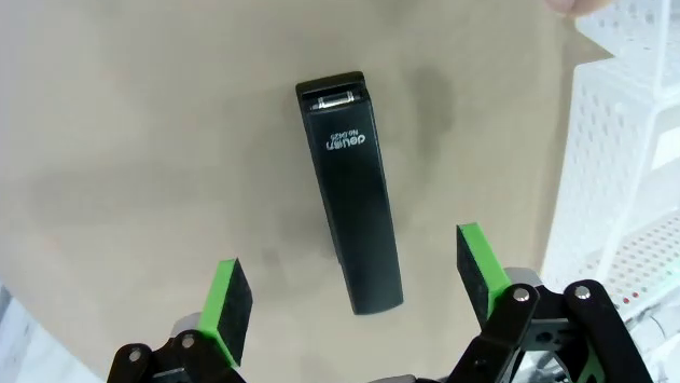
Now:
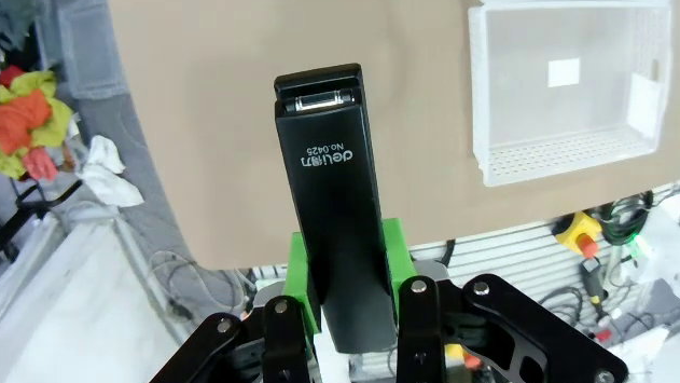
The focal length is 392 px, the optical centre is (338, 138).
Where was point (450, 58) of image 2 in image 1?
[533, 159]
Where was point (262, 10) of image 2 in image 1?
[133, 111]
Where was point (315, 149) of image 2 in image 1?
moved
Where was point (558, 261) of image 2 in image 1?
hidden
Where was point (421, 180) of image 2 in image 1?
[459, 322]
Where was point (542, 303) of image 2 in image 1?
hidden
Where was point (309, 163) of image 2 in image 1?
moved
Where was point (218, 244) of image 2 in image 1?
out of view
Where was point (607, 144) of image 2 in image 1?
out of view
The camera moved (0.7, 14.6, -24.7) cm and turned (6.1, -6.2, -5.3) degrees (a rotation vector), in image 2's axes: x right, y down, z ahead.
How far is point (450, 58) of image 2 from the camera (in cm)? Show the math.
In image 1: (533, 159)
Lens distortion: too large to triangulate
Depth: about 45.6 cm
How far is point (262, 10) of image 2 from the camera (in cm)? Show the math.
In image 1: (133, 111)
Lens distortion: too large to triangulate
Depth: about 43.2 cm
